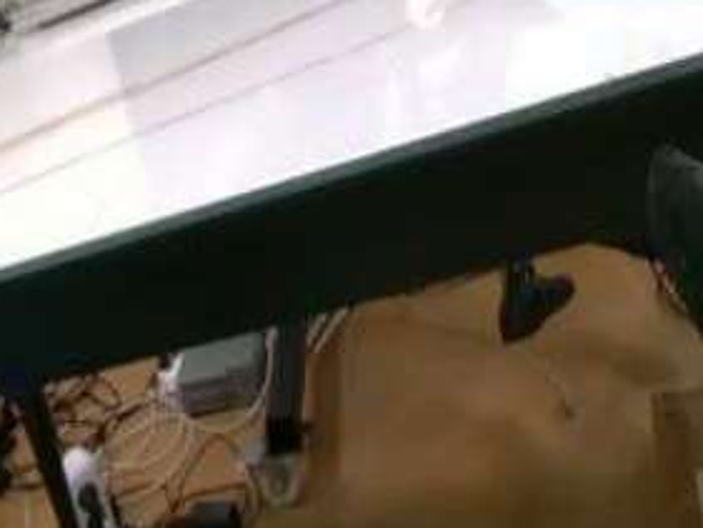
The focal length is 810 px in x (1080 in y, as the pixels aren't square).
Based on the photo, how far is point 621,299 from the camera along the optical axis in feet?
5.565

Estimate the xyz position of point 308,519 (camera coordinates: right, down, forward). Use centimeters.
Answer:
(-7.8, 32.6, 143.5)

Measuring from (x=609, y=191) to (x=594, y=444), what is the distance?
47.21 inches

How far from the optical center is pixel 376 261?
0.292m

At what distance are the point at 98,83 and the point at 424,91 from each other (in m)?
0.257

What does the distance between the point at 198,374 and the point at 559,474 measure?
2.415 ft

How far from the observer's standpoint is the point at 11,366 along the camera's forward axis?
0.316m

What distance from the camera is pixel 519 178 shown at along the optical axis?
276mm

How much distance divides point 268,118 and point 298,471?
1.167 metres

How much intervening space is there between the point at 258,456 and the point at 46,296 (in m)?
1.162

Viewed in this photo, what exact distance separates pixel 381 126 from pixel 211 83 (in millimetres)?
142

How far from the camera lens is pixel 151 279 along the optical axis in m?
0.293

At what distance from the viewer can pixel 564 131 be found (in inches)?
10.54

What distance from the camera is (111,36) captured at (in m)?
0.587

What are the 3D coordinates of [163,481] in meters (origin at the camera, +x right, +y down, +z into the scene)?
(-0.374, 0.324, 1.606)

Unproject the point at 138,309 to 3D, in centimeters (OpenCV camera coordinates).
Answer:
(-8.0, 1.3, 30.1)

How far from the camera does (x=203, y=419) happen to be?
1.731 m

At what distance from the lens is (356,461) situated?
1.516 meters
